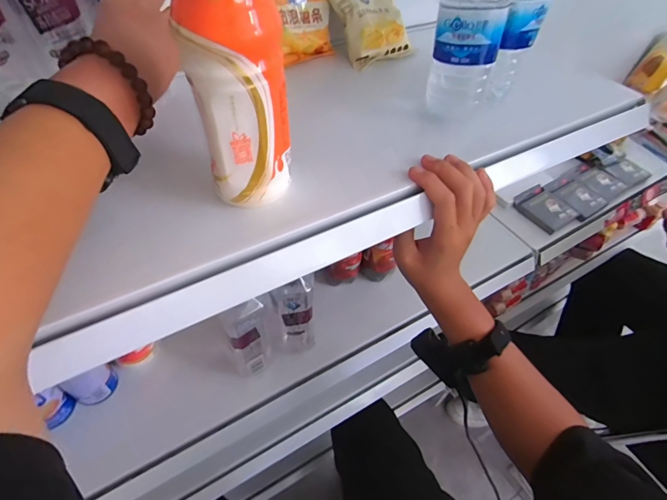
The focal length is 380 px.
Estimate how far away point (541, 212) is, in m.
0.764
